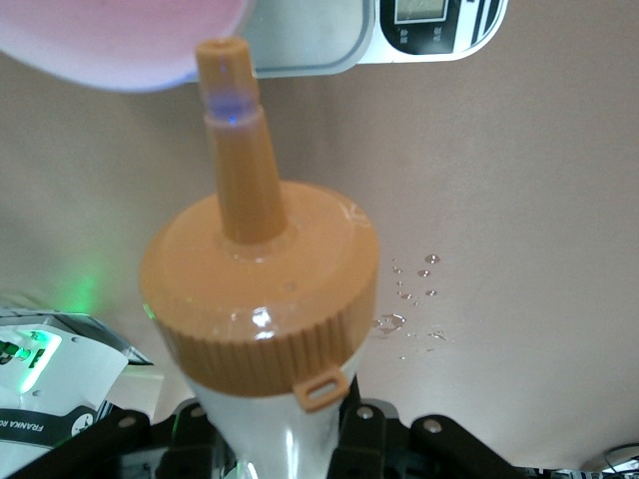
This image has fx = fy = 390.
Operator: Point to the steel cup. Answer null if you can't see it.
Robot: null
